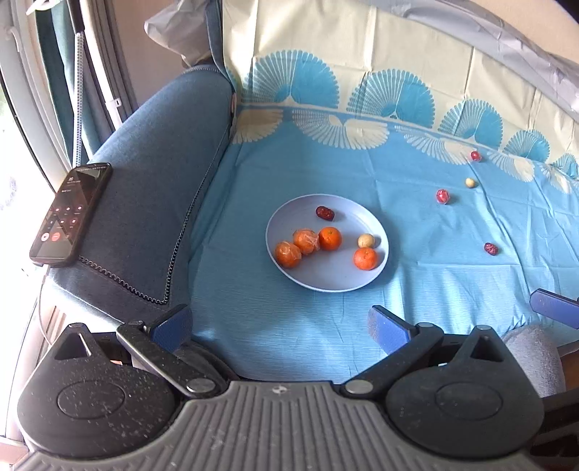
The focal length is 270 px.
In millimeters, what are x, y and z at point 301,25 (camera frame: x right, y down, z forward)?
(48, -538, 511)

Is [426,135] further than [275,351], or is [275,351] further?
[426,135]

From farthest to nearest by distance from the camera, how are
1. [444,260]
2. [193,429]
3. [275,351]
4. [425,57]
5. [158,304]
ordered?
[425,57], [444,260], [275,351], [158,304], [193,429]

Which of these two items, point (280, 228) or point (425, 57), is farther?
point (425, 57)

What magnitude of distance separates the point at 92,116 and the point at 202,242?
0.660m

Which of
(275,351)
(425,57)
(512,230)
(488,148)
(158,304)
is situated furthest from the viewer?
(488,148)

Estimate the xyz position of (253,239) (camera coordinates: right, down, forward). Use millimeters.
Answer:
(-46, -4, 424)

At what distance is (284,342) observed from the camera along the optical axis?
13.06 inches

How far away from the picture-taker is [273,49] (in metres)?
0.551

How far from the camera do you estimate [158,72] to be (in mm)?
768

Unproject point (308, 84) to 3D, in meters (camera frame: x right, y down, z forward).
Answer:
(0.068, -0.409, 0.616)

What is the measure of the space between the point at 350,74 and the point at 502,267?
1.899 ft

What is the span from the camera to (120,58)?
2.208 feet

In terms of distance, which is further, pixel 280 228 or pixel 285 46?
pixel 285 46

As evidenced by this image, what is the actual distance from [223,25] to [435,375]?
0.779 m

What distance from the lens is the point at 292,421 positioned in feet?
0.160

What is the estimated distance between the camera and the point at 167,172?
14.44 inches

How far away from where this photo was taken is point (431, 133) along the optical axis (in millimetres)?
663

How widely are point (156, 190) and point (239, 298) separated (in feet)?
0.617

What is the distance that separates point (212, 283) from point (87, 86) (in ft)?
2.413

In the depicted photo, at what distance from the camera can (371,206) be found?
49.0cm

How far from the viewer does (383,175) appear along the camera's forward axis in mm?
547

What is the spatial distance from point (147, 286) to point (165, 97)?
0.408 meters
